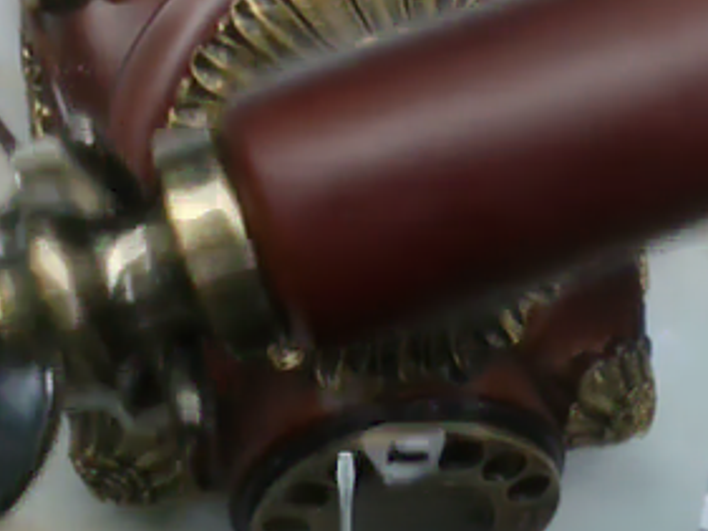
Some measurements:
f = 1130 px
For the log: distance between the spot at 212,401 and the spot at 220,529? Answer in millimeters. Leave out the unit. 82
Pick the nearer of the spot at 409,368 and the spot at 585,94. spot at 585,94
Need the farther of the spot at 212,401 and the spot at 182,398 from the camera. spot at 212,401
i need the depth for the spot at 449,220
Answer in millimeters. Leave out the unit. 118
